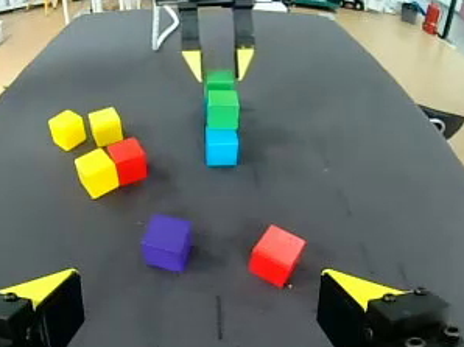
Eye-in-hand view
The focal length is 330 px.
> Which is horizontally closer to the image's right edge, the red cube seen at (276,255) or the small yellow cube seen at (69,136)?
the red cube
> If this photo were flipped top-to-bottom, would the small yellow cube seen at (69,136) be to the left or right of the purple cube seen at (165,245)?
left
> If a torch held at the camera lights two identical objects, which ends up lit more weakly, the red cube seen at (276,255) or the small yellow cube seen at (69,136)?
the small yellow cube
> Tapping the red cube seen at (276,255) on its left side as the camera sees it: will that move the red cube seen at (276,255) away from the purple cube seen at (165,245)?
yes
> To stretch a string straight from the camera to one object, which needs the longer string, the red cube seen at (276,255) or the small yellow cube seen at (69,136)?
the small yellow cube
